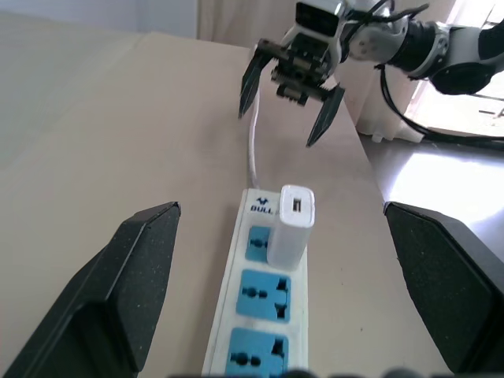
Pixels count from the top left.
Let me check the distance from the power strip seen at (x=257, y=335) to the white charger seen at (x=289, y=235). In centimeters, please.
6.1 centimeters
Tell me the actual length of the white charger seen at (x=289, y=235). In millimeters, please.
57 millimeters
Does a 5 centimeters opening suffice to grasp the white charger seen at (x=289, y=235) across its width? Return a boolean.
true
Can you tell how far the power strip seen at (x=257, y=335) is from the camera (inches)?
7.0 inches
